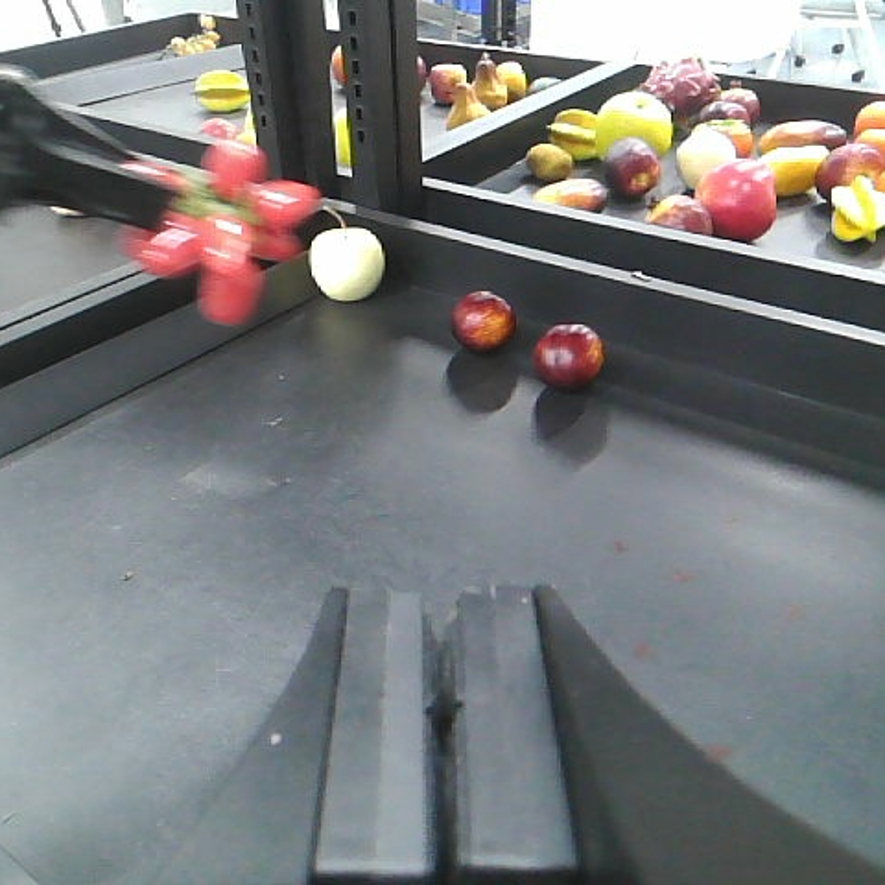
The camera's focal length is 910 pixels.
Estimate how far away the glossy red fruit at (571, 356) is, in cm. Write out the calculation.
Actual span ≈ 6.2 cm
Endpoints: (533, 356), (603, 356)
Span in pixels = 603 - 533 = 70 px
Distance from the camera = focal length × actual span / span in pixels = 910 × 6.2 / 70 = 80.6 cm
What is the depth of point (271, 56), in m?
1.040
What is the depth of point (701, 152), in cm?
120.1
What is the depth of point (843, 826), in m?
0.467
